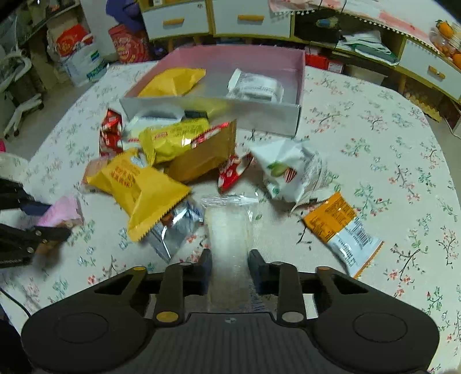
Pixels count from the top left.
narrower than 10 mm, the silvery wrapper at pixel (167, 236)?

nope

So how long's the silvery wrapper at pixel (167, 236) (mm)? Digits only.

55

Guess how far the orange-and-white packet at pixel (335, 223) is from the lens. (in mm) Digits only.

177

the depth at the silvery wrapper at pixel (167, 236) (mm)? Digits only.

174

